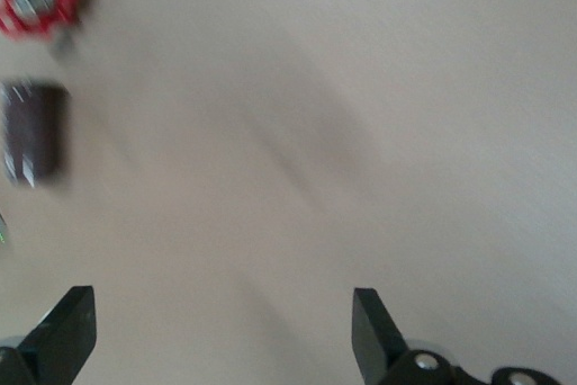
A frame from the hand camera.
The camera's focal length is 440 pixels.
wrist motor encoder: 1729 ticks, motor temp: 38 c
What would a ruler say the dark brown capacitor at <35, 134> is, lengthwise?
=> It comes to about 64 millimeters.
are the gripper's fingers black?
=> yes, both of the gripper's fingers are black.
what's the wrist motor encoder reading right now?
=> the wrist motor encoder reads 1729 ticks.
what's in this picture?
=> a blurry view from a gripper over a plain pale surface, with its two jaws at the bottom and a dark cylinder-like item and part of something red at the left edge.
